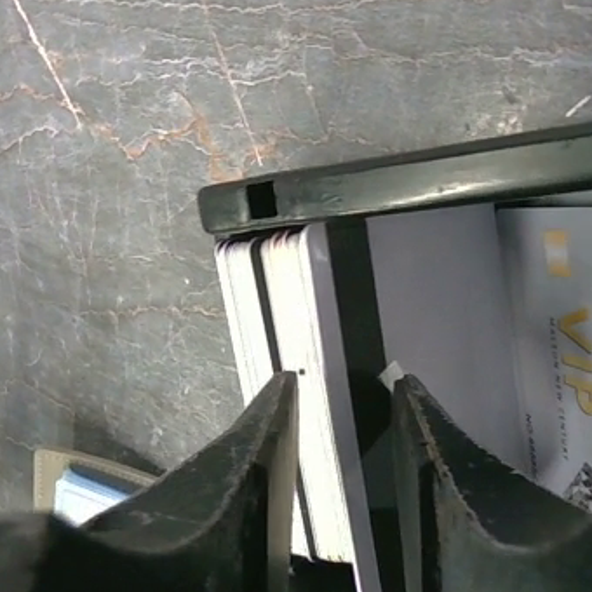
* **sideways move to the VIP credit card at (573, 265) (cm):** 5 right
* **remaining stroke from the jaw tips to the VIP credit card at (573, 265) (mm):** 26
